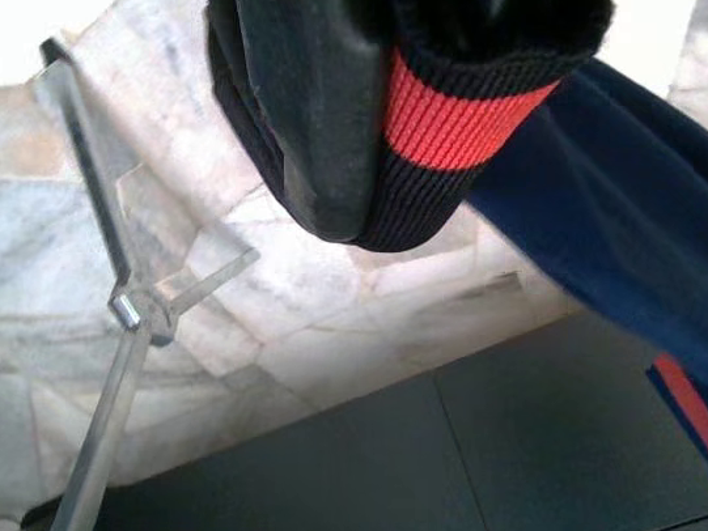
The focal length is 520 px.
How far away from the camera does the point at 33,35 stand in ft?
2.142

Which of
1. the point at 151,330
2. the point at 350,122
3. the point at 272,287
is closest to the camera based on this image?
the point at 350,122

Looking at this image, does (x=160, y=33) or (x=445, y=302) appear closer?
(x=160, y=33)

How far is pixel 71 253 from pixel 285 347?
0.432m

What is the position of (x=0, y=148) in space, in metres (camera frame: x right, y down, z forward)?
(-0.492, -0.163, 0.735)

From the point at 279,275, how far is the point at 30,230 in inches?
15.70

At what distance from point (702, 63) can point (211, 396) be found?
109.3 cm

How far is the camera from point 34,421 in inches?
43.47

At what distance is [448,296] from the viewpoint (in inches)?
41.79

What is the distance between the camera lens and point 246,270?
0.934m

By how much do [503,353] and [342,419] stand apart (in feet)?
0.900

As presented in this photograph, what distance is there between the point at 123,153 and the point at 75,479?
0.509 meters

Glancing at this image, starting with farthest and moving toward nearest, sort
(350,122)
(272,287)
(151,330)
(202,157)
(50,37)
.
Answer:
(272,287), (202,157), (50,37), (151,330), (350,122)

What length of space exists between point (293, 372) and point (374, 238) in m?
1.087

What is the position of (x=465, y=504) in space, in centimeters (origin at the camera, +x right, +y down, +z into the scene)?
(14.4, 30.8, 68.1)

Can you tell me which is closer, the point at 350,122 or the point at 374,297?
the point at 350,122

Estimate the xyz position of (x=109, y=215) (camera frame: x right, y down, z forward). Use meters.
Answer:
(-0.262, -0.054, 0.566)

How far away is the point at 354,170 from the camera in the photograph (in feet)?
0.217

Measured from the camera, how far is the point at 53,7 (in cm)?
63.6

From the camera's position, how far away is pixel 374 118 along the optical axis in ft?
0.197

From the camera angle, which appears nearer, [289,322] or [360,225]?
[360,225]

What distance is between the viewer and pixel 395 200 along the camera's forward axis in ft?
0.228

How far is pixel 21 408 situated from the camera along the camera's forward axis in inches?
42.26
